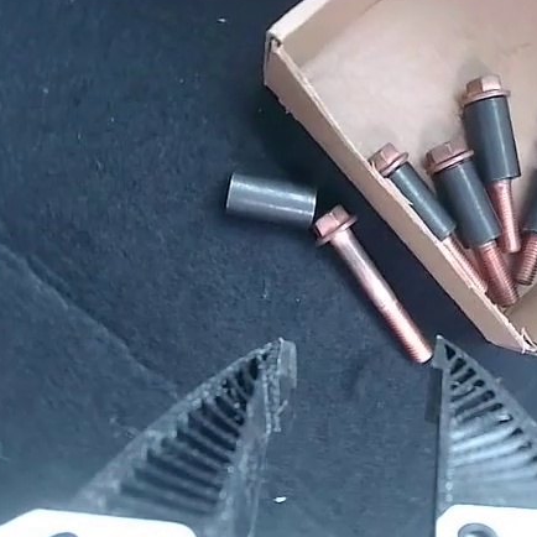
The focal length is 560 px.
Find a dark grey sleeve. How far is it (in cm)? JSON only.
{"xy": [269, 199], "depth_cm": 22.0}
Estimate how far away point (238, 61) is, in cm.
23.4
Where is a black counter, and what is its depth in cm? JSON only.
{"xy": [66, 119], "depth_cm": 22.1}
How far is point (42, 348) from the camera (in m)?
0.217
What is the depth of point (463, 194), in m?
0.232
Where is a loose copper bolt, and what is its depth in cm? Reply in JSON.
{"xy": [373, 286], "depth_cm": 23.3}
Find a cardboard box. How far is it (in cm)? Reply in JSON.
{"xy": [522, 38], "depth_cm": 25.2}
